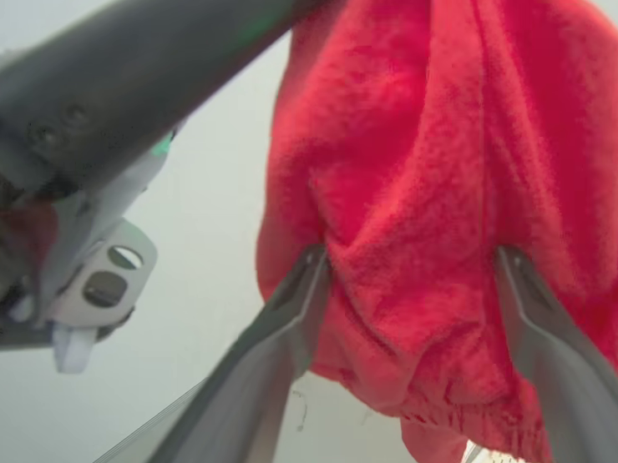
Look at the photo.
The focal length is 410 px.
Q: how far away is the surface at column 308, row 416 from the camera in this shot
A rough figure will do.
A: 70 cm
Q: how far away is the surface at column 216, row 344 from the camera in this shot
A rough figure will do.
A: 74 cm
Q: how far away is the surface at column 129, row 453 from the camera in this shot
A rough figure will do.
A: 66 cm
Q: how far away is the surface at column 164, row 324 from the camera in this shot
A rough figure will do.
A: 65 cm
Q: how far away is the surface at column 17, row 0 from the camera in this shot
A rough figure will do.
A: 39 cm
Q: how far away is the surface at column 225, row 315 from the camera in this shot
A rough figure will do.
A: 73 cm
